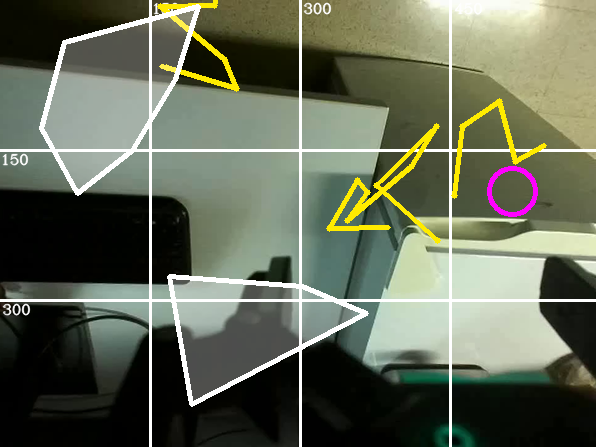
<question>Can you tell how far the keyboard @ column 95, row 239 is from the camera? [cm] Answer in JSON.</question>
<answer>{"answer_cm": 78.0}</answer>
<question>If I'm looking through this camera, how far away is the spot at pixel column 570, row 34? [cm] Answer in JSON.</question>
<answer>{"answer_cm": 133.1}</answer>
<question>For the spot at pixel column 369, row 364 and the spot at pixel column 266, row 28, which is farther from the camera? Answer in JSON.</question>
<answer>{"answer": "spot at pixel column 266, row 28"}</answer>
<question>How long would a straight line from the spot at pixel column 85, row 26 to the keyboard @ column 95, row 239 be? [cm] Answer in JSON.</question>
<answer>{"answer_cm": 81.9}</answer>
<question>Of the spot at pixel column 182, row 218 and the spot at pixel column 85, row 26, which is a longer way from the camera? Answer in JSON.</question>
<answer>{"answer": "spot at pixel column 85, row 26"}</answer>
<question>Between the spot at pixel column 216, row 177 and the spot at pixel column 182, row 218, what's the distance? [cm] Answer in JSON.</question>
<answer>{"answer_cm": 9.2}</answer>
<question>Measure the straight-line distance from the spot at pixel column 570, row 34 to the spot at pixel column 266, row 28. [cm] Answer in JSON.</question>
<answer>{"answer_cm": 91.8}</answer>
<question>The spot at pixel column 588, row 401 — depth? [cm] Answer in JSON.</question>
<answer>{"answer_cm": 8.5}</answer>
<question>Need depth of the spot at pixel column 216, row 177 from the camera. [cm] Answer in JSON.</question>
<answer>{"answer_cm": 73.8}</answer>
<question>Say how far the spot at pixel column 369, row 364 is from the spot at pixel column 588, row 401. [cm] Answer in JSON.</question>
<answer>{"answer_cm": 75.0}</answer>
